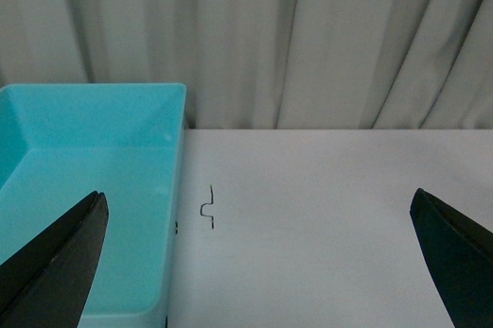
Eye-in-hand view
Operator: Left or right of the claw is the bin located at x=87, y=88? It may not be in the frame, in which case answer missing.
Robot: left
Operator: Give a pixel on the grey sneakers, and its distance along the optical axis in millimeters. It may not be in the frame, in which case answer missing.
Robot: missing
